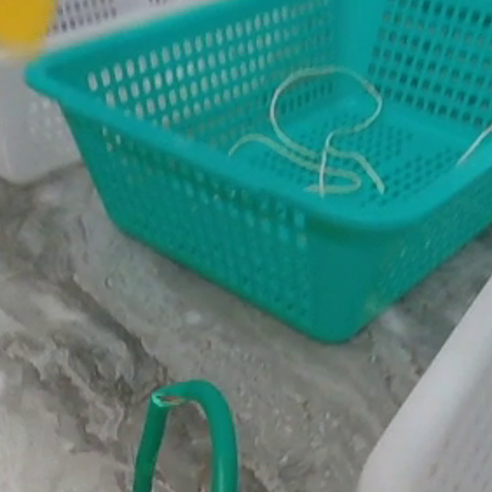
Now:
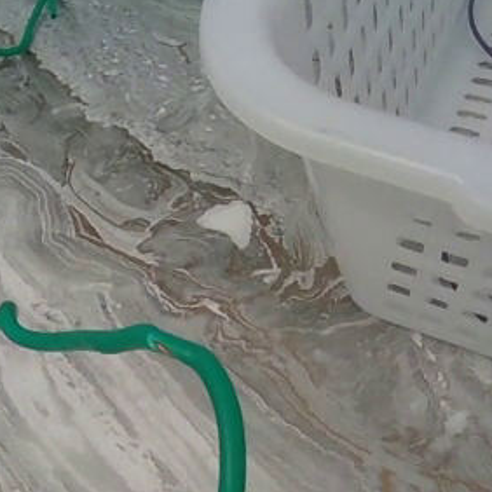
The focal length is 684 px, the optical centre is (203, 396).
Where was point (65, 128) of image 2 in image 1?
[201, 460]
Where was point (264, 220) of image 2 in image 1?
out of view
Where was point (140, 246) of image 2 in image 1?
out of view
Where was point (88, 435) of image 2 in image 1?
out of view
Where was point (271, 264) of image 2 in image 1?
out of view
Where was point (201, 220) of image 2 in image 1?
out of view
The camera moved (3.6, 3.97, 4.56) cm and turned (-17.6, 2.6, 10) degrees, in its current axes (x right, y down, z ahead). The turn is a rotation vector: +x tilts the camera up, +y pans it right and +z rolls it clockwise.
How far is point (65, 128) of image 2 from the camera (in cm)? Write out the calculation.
Same point in image 1: (201, 460)
Lens distortion: small
Without the rotation = (201, 460) rotated by (17.6, -2.6, -10) degrees = (162, 251)
Parallax in y = 251 - 128 = 123 px
Pixels from centre = 251 - 396 = -145 px
Depth = (focal length × move down - pixels from centre × move ahead) / parallax = (684 × 3.97 - (-145) × 4.56) / 123 = (2715.48 - (-661.2)) / 123 = 3376.68 / 123 = 27.5 cm
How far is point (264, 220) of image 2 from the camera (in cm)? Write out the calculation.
Same point in image 1: out of view, so can't triangulate
Depth by eye ≈ 24.3 cm
